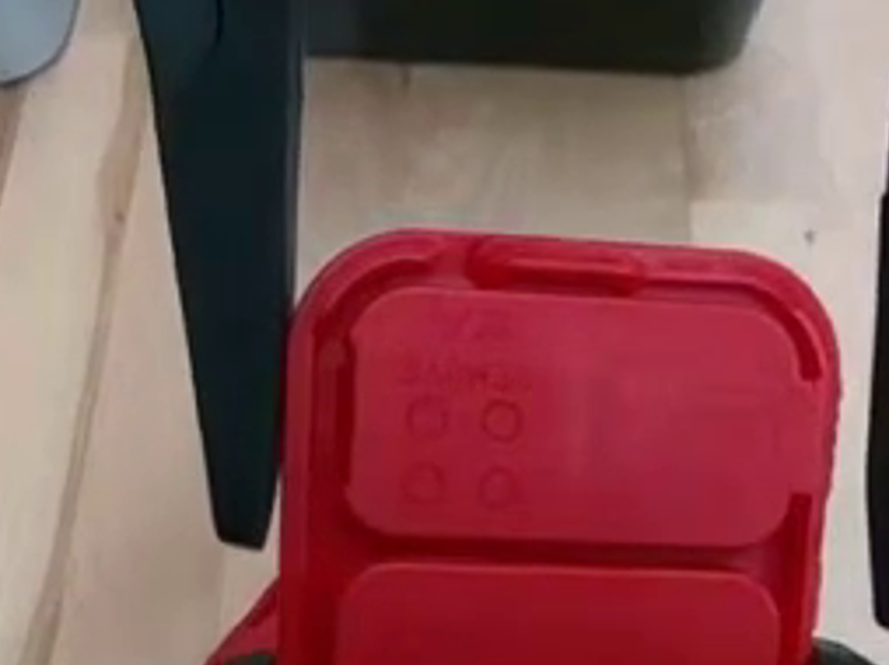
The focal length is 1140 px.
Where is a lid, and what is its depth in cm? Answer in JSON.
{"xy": [565, 397], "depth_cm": 9.2}
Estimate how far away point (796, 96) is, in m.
0.39
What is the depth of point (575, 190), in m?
0.37
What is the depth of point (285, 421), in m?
0.10
